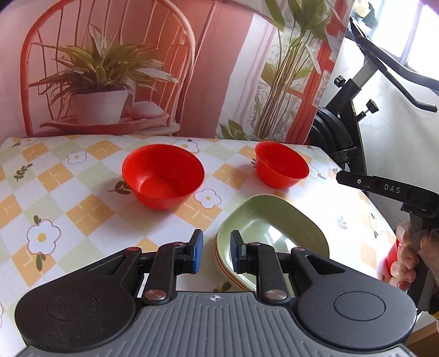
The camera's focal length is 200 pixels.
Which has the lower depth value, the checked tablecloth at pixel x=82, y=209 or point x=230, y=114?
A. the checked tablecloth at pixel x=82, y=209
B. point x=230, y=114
A. the checked tablecloth at pixel x=82, y=209
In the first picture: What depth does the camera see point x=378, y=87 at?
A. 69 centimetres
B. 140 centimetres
A. 69 centimetres
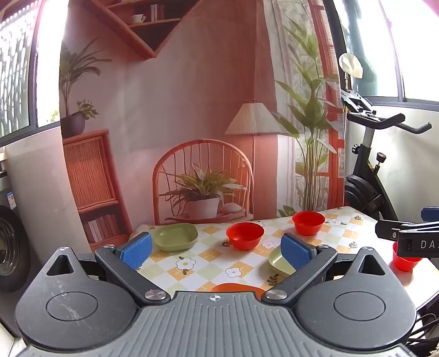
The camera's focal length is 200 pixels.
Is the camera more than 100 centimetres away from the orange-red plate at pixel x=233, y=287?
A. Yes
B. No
B. No
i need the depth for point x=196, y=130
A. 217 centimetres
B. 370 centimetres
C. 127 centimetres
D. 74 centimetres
D. 74 centimetres
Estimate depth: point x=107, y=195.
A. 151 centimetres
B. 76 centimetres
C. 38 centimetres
B. 76 centimetres
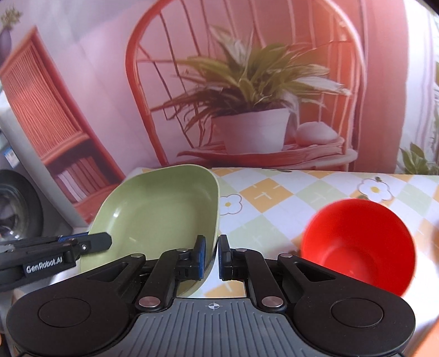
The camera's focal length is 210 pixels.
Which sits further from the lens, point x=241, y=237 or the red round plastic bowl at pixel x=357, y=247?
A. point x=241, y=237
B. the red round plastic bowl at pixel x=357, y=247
A. point x=241, y=237
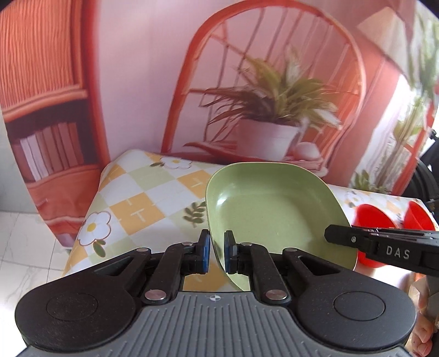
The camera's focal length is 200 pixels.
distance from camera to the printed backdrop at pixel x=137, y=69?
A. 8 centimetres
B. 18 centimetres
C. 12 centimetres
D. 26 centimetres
D. 26 centimetres
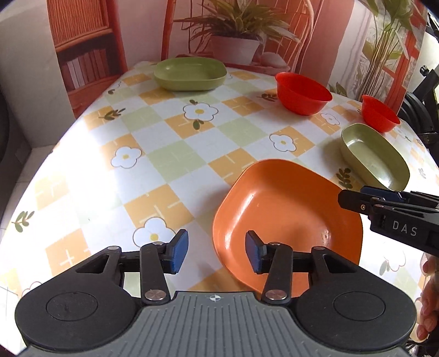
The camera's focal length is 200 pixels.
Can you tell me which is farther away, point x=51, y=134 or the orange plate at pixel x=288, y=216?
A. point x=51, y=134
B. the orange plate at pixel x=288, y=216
A. point x=51, y=134
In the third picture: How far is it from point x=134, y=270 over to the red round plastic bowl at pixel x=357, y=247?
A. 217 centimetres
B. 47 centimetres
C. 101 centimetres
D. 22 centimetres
D. 22 centimetres
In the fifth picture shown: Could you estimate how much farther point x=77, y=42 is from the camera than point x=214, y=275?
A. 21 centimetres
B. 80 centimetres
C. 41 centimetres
A. 21 centimetres
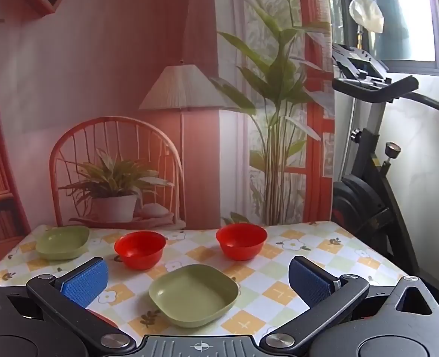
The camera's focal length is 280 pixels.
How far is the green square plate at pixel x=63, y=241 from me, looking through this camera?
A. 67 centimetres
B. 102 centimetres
A. 67 centimetres
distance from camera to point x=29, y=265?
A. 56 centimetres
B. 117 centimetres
A. 56 centimetres
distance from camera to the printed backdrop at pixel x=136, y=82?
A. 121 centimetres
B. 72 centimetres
B. 72 centimetres
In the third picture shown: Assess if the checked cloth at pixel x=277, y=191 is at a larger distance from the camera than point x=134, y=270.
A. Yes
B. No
A. Yes
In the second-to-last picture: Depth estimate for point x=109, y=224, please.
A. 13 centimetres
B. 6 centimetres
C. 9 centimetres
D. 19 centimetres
D. 19 centimetres
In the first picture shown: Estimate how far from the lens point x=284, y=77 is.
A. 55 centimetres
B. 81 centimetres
A. 55 centimetres
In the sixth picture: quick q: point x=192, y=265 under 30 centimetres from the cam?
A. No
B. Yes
A. No
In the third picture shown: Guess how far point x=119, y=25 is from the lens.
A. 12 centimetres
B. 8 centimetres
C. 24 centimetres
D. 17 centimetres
C. 24 centimetres
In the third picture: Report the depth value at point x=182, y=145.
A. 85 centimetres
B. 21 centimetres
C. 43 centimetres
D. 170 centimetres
C. 43 centimetres
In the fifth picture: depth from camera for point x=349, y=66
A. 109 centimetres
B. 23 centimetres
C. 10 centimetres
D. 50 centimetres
D. 50 centimetres
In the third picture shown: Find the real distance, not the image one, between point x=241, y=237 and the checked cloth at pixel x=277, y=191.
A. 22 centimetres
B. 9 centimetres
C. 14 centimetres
B. 9 centimetres
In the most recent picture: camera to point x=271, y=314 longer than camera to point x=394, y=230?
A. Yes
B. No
B. No
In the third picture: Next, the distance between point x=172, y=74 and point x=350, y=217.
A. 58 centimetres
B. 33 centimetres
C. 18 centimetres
B. 33 centimetres
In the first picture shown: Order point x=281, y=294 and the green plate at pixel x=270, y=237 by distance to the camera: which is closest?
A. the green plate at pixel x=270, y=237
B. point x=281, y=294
B. point x=281, y=294
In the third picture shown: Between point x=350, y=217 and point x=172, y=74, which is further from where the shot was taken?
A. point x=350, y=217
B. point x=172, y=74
B. point x=172, y=74
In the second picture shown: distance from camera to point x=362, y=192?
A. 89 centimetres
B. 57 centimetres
A. 89 centimetres
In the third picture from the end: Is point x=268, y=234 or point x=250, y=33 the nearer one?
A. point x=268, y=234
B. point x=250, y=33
A. point x=268, y=234
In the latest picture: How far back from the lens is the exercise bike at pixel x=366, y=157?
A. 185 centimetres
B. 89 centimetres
B. 89 centimetres
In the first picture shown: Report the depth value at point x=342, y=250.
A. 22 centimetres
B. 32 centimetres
B. 32 centimetres
